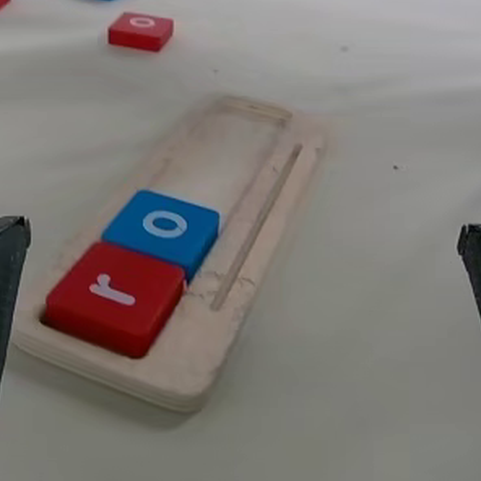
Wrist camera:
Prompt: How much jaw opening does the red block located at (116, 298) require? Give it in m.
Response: 0.029 m

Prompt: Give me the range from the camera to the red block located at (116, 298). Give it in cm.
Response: 16.2 cm

